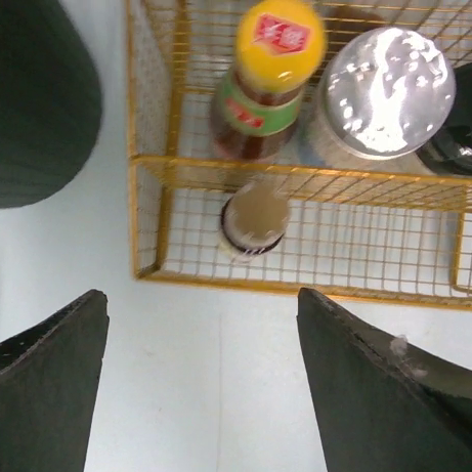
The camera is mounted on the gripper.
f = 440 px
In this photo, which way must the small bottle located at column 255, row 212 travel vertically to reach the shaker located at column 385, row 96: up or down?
up

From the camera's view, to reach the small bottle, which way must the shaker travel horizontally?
left

